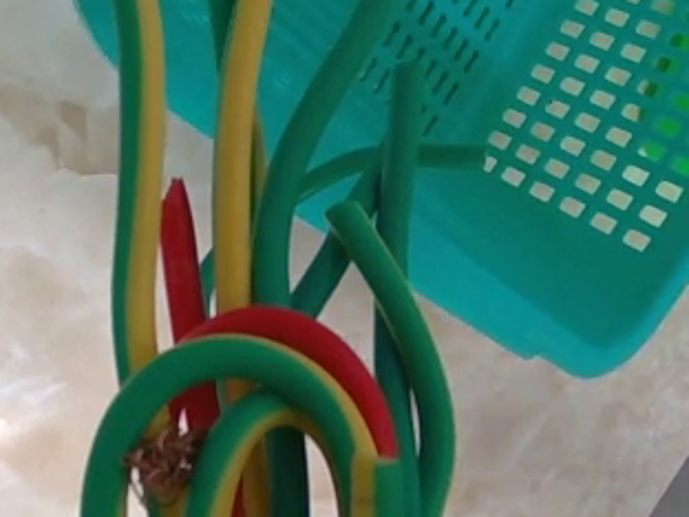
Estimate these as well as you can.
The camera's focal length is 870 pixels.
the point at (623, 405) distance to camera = 23.1 in.
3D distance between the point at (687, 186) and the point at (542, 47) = 3.2 in.
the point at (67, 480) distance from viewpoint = 12.4 in.
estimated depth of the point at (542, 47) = 14.0 in.
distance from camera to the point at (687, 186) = 12.6 in.
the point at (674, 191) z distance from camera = 12.7 in.
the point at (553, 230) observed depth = 13.2 in.
